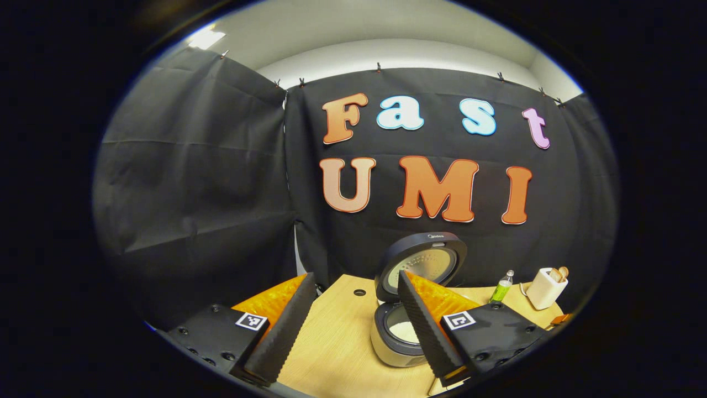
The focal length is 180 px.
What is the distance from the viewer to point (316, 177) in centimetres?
107.8

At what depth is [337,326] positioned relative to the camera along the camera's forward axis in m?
0.480

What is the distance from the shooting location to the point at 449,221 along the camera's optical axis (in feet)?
2.356

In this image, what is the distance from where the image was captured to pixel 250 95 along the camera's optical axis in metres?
0.723

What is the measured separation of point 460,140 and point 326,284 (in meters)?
1.333

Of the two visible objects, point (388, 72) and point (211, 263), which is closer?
point (211, 263)

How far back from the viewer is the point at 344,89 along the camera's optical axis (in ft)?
2.903

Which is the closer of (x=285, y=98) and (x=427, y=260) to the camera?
(x=427, y=260)

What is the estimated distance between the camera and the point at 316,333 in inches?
16.91

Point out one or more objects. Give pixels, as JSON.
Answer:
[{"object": "rice cooker", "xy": [390, 341]}]

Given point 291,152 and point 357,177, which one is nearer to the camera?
point 357,177

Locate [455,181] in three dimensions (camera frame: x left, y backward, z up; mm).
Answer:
(-463, -692, 109)

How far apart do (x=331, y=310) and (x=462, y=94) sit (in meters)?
1.307

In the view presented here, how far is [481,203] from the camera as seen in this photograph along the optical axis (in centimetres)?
65.5

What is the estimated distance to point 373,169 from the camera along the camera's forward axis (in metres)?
0.861

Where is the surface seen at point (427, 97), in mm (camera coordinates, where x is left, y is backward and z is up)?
(-386, -703, 619)

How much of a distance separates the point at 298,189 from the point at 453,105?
1054 millimetres

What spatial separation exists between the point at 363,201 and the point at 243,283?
81.2cm
